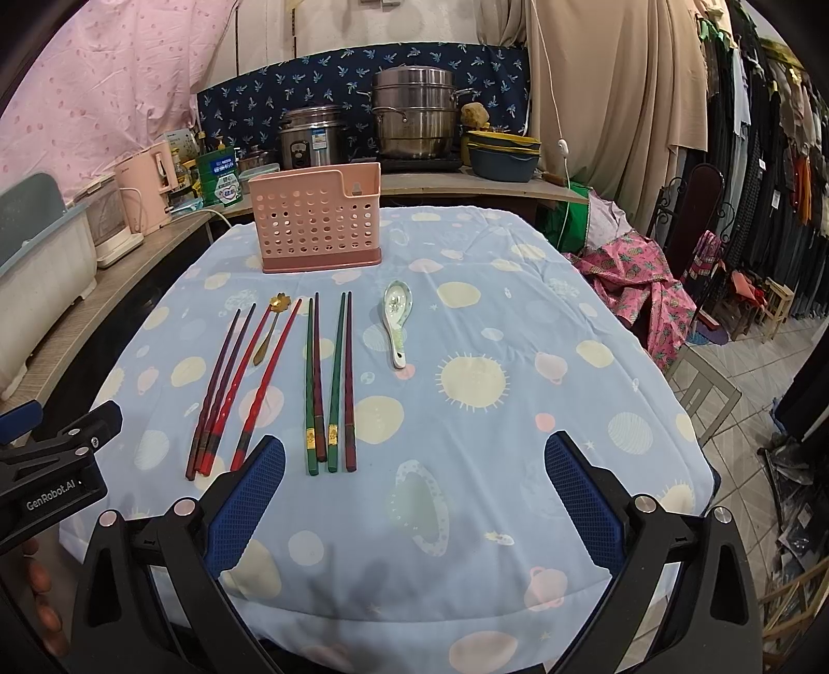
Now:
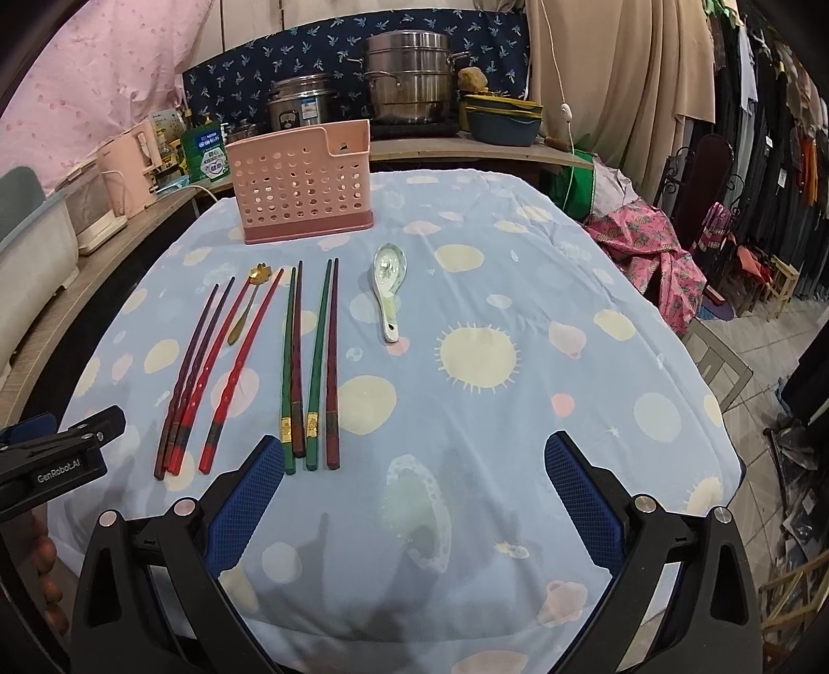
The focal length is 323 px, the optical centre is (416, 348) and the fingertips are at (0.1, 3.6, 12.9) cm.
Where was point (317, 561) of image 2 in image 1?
[333, 548]
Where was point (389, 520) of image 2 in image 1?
[397, 512]
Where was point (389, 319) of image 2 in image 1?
[398, 348]
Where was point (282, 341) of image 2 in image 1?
[303, 364]
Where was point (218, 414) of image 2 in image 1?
[248, 425]
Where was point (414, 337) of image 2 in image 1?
[419, 364]
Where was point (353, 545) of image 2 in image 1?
[366, 534]
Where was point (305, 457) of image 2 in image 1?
[327, 461]
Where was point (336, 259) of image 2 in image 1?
[349, 292]
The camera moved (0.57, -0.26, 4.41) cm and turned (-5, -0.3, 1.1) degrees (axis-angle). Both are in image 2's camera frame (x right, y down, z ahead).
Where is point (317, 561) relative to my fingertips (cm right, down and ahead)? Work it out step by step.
Same point in image 1: (333, 548)
Lens distortion: too large to triangulate
Estimated depth: about 14.4 cm
Right of the camera: about -5.5 cm
Down from the camera: about 11.8 cm
From the fingertips = (right, down, depth) - fingertips = (-5.5, 11.8, 14.4) - (0.1, 3.6, 12.9) = (-5.6, 8.2, 1.5) cm
Is that point where the fingertips would close? no
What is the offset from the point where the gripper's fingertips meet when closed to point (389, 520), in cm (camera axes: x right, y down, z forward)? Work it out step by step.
Same point in image 1: (397, 512)
Lens distortion: large, but it mostly cancels out here
Without the rotation = (397, 512) rotated by (5, 0.3, -1.1) degrees = (402, 478)
Disparity in y = 478 - 520 = -42 px
Pixels from centre = 478 - 348 = 130 px
Depth = (focal length * move down - pixels from centre * move ahead) / disparity = (323 * (-0.26) - 130 * 4.41) / (-42) = (-83.98 - 573.3) / (-42) = -657.28 / (-42) = 15.6 cm
Right of the camera: about -1.5 cm
Down from the camera: about 9.3 cm
From the fingertips = (right, down, depth) - fingertips = (-1.5, 9.3, 15.6) - (0.1, 3.6, 12.9) = (-1.6, 5.7, 2.7) cm
Is that point where the fingertips would close? no
